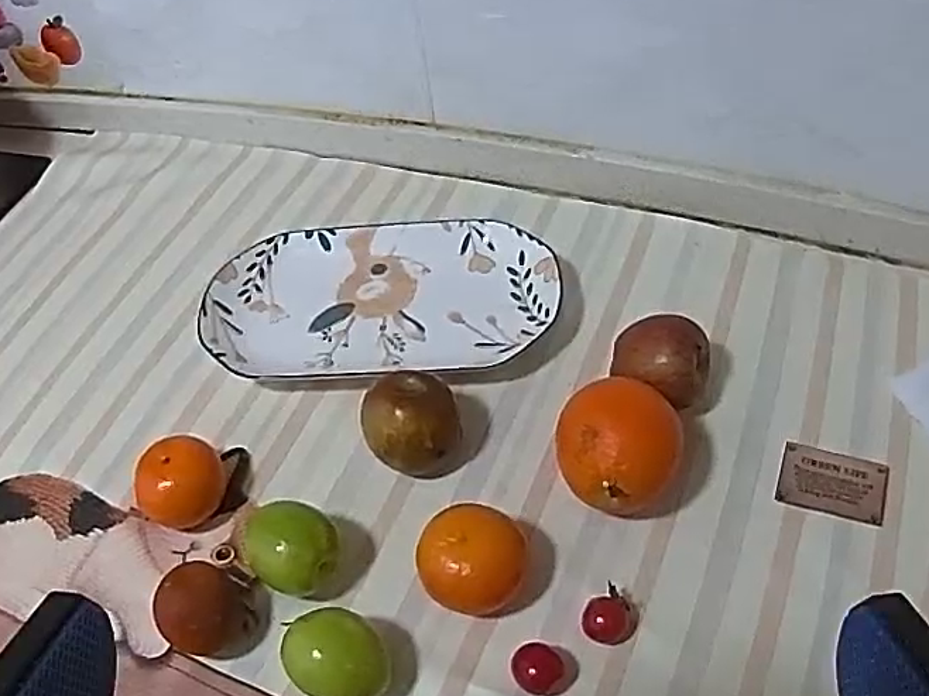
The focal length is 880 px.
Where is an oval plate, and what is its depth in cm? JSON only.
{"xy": [257, 328], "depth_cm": 66.2}
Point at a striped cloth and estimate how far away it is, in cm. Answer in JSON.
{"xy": [765, 664], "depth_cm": 45.7}
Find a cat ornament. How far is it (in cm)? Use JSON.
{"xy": [31, 554], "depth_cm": 54.7}
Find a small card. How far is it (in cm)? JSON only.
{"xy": [832, 483], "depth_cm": 53.3}
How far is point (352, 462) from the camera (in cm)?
58.1
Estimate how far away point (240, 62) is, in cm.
78.5
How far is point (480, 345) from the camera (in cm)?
63.0
